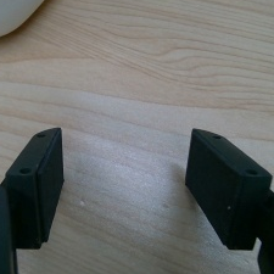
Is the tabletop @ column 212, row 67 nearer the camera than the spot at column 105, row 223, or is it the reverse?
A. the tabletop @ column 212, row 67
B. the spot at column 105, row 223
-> B.
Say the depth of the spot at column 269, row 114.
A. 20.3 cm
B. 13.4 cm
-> B.
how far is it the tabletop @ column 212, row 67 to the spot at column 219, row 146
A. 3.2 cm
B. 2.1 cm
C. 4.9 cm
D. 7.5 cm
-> D.
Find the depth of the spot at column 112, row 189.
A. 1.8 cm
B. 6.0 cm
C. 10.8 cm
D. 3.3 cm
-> C.
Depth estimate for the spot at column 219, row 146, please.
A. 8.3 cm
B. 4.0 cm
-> A.
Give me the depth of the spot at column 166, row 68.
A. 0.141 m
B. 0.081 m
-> A.
